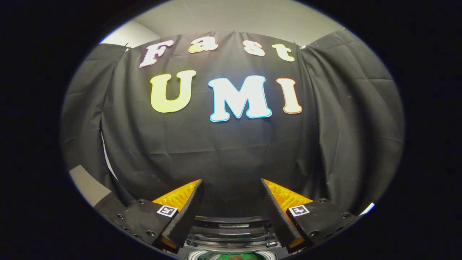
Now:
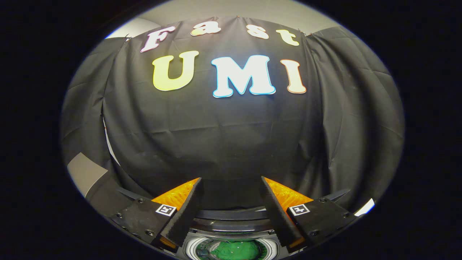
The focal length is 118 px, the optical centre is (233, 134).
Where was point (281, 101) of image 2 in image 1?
[277, 122]
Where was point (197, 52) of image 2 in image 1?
[194, 72]
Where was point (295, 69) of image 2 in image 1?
[290, 88]
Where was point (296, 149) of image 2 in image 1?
[293, 168]
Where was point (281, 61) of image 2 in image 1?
[277, 80]
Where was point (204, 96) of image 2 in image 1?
[202, 120]
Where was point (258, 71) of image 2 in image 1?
[254, 93]
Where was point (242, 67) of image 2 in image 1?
[238, 89]
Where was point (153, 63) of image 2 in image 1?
[151, 81]
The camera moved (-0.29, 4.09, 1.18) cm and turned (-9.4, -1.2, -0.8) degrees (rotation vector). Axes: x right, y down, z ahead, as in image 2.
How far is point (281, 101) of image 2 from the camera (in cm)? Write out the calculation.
Match in image 1: (277, 122)
Lens distortion: too large to triangulate
Estimated depth ≈ 64.7 cm
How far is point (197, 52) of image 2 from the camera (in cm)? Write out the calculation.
Match in image 1: (194, 72)
Lens distortion: too large to triangulate
Estimated depth ≈ 54.0 cm
